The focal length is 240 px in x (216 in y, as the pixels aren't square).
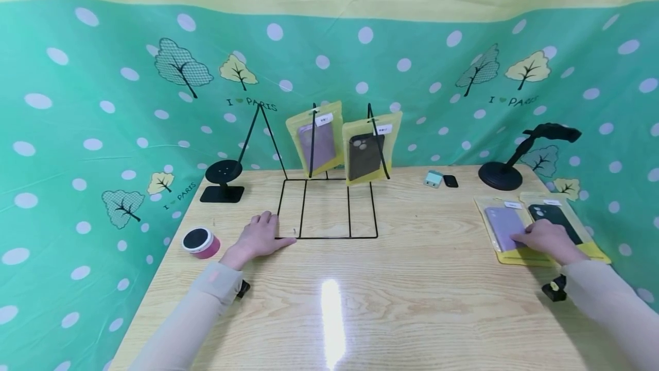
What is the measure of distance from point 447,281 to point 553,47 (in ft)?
1.842

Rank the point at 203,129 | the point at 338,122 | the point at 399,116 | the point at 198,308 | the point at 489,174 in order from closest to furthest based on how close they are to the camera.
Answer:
the point at 198,308 → the point at 399,116 → the point at 338,122 → the point at 203,129 → the point at 489,174

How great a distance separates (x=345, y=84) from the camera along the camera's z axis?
0.494 metres

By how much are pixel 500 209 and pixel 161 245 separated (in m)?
0.925

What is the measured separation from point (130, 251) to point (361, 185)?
0.594 meters

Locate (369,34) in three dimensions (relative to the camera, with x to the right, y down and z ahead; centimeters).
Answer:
(6.4, -29.3, 42.1)

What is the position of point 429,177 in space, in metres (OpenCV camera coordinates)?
(0.273, -0.025, 0.677)

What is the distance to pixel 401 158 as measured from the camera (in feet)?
2.317

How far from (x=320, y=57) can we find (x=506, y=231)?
0.594 m

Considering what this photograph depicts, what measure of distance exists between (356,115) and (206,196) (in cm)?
48.1

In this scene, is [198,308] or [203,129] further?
[203,129]

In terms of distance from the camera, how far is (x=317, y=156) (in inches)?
22.52

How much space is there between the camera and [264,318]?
472 mm

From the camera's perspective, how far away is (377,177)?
58.5 cm

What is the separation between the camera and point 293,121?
46.3cm

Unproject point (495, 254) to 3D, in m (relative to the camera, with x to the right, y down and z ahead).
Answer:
(0.366, 0.172, 0.539)

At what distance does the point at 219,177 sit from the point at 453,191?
2.076 ft

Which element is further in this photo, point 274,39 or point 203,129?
point 203,129

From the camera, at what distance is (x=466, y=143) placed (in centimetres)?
67.1

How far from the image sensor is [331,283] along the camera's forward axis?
511 mm

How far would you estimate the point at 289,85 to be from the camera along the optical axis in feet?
1.603

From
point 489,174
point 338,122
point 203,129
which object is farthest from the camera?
point 489,174

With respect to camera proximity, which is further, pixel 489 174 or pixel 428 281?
pixel 489 174
